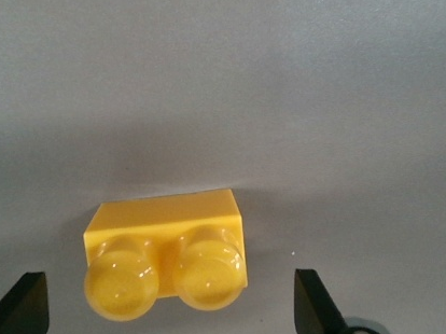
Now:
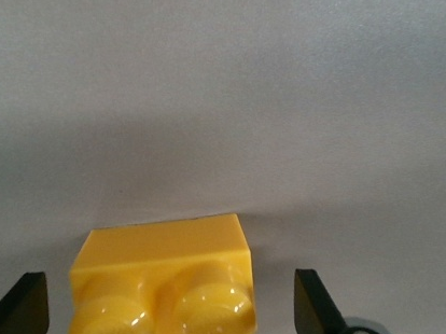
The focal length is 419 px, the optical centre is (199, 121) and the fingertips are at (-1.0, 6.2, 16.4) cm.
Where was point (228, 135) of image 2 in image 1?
[224, 118]
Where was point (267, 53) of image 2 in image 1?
[258, 45]
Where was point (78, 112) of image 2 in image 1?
[89, 98]
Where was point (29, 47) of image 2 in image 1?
[47, 40]
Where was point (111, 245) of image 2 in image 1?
[120, 213]
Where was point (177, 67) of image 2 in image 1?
[177, 57]
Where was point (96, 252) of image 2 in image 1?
[106, 219]
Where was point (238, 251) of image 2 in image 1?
[231, 217]
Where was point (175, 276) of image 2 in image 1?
[176, 237]
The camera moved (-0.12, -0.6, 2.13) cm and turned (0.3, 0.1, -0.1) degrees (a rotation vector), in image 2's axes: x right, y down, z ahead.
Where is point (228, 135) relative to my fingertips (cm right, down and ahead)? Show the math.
Match in image 1: (224, 118)
Lens distortion: small
Corrected for the turn = (224, 118) rotated by (-0.3, -0.1, 0.1) degrees = (223, 120)
Disparity in y = 120 - 135 = -15 px
Pixels from centre = 120 - 121 = -1 px
Depth = (focal length × move down - pixels from centre × move ahead) / disparity = (419 × (-0.6) - (-1) × 2.13) / (-15) = (-251.4 - (-2.13)) / (-15) = -249.27 / (-15) = 16.6 cm
Right of the camera = (x - centre x) × depth / focal length = (228 - 199) × 16.6 / 419 = 1.1 cm
Down from the camera = (y - centre y) × depth / focal length = (135 - 121) × 16.6 / 419 = 0.6 cm
Offset = (right, down, depth) - fingertips = (1.1, 0.6, 16.6) - (-1.0, 6.2, 16.4) = (2.1, -5.6, 0.2) cm
Is that point where the fingertips would close? no
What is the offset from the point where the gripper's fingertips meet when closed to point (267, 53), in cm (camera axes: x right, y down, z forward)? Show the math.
Match in image 1: (258, 45)
Lens distortion: small
Corrected for the turn = (258, 45) rotated by (-0.3, -0.1, 0.1) degrees = (257, 47)
Disparity in x = 257 - 267 = -10 px
Pixels from centre = 257 - 199 = 58 px
Depth = (focal length × move right - pixels from centre × move ahead) / disparity = (419 × (-0.12) - 58 × 2.13) / (-10) = (-50.28 - 123.54) / (-10) = -173.82 / (-10) = 17.4 cm
Right of the camera = (x - centre x) × depth / focal length = (267 - 199) × 17.4 / 419 = 2.8 cm
Down from the camera = (y - centre y) × depth / focal length = (53 - 121) × 17.4 / 419 = -2.8 cm
Offset = (right, down, depth) - fingertips = (2.8, -2.8, 17.4) - (-1.0, 6.2, 16.4) = (3.8, -9.0, 1.0) cm
Is that point where the fingertips would close? no
